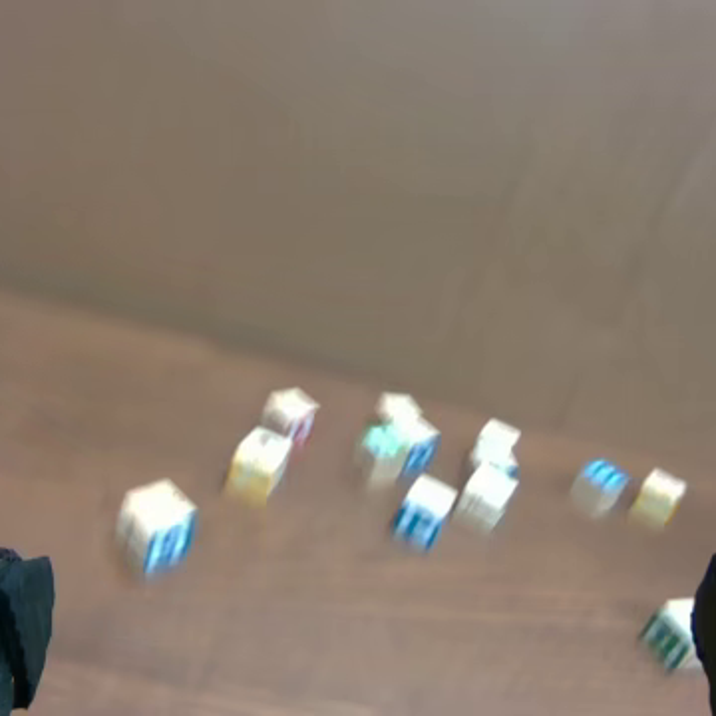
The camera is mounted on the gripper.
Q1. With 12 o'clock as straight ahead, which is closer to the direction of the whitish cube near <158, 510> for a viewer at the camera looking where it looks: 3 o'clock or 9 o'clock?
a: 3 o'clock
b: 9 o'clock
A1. b

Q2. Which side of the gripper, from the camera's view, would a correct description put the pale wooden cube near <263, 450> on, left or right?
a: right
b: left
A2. b

